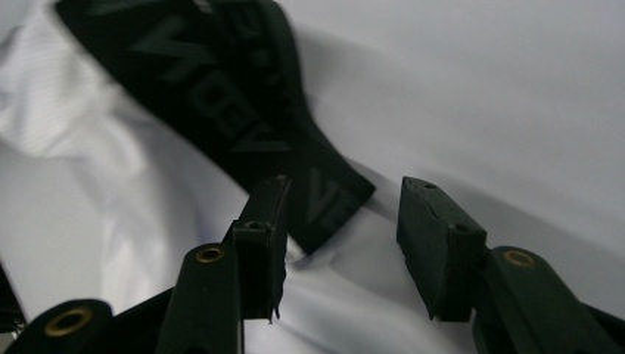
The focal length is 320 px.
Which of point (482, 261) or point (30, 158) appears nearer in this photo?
point (482, 261)

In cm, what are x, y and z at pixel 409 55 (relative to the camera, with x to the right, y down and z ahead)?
(4.2, -5.3, 13.9)

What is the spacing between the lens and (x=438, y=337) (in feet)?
0.348

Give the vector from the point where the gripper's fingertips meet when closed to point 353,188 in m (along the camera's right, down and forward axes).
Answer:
(0.008, -0.002, 0.019)

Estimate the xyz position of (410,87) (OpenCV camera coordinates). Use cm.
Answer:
(4.2, -3.7, 13.5)

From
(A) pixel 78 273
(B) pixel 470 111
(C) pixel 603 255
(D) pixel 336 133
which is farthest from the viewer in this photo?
(A) pixel 78 273

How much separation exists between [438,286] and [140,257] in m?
0.156

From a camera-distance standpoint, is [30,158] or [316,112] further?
[30,158]

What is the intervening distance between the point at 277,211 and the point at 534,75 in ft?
0.356

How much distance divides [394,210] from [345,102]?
0.176 feet

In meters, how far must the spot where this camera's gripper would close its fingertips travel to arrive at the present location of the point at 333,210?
0.019

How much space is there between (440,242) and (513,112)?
7.4cm

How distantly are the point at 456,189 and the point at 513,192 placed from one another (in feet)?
0.060

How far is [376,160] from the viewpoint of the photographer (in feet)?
0.434

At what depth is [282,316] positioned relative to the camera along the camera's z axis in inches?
5.10

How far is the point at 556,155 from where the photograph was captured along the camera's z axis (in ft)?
0.353

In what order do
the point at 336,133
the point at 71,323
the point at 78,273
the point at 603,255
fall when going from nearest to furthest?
the point at 71,323 < the point at 603,255 < the point at 336,133 < the point at 78,273

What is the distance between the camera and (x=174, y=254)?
0.527 feet

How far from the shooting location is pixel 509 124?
4.57 inches

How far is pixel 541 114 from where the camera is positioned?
113 mm

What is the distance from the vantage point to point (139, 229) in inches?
6.94

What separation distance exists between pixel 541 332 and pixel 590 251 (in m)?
0.070

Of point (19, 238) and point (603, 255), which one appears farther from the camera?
point (19, 238)

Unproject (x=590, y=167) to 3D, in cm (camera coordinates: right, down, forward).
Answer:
(9.0, -0.3, 10.3)

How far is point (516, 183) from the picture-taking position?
4.32 inches

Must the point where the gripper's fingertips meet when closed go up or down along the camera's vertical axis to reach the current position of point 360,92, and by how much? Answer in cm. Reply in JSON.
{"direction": "up", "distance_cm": 4.4}

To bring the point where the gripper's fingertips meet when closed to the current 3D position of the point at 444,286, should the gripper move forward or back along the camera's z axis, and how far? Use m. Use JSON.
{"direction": "back", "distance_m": 0.041}
